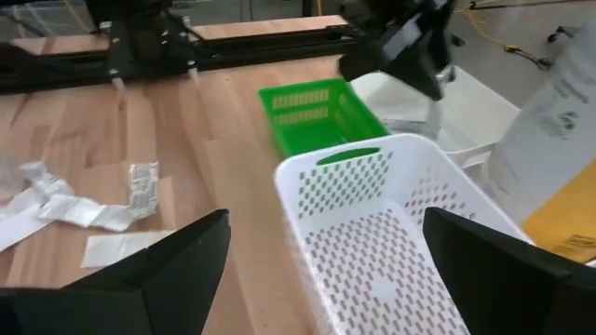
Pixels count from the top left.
The white basket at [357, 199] is located 20cm from the end effector's fingertips.
